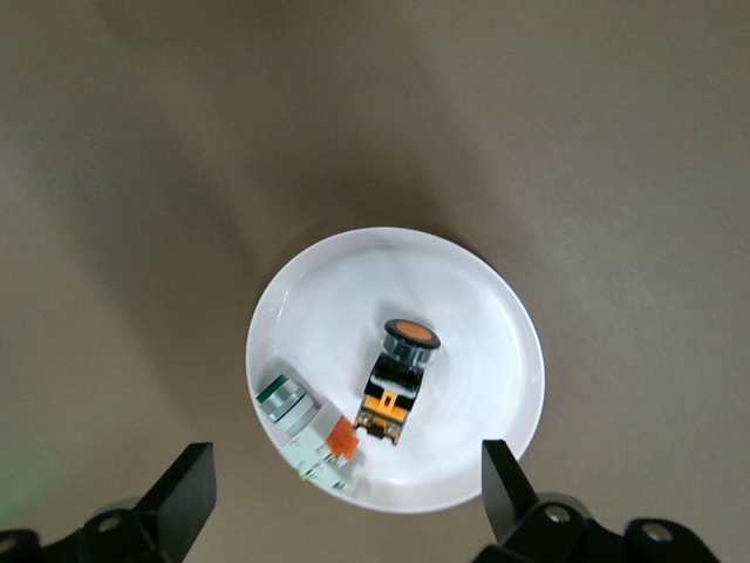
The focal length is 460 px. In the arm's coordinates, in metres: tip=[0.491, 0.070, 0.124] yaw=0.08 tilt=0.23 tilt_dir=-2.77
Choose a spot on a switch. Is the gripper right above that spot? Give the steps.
Switch: at (399, 380)
Going straight down, the gripper lands at: (393, 358)
Gap right in the image ~ 0.004 m
Gap up in the image ~ -0.011 m
Image right, in the arm's axes = (cos(yaw), sin(yaw)) = (cos(0.08), sin(0.08)) = (0.997, 0.080)
Image up, in the arm's axes = (-sin(yaw), cos(yaw)) = (-0.080, 0.997)
Move = gap right * image right + gap up * image up = 0.004 * (0.997, 0.080) + (-0.011) * (-0.080, 0.997) = (0.005, -0.011) m
Target = tip + move = (0.491, 0.070) + (0.005, -0.011) = (0.496, 0.059) m
Distance to move = sqrt(0.005**2 + (-0.011)**2) = 0.012 m
Lined up (within 0.02 m)? 0.012 < 0.02, so yes
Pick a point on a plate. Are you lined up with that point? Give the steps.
Plate: at (481, 340)
Going straight down, the gripper lands at: (393, 358)
Gap right in the image ~ 0.049 m
Gap up in the image ~ 0.005 m
Image right, in the arm's axes = (cos(yaw), sin(yaw)) = (cos(0.08), sin(0.08)) = (0.997, 0.080)
Image up, in the arm's axes = (-sin(yaw), cos(yaw)) = (-0.080, 0.997)
Move = gap right * image right + gap up * image up = 0.049 * (0.997, 0.080) + 0.005 * (-0.080, 0.997) = (0.048, 0.009) m
Target = tip + move = (0.491, 0.070) + (0.048, 0.009) = (0.539, 0.079) m
Distance to move = sqrt(0.048**2 + 0.009**2) = 0.049 m
Lined up (within 0.02 m)? 0.049 >= 0.02, so no
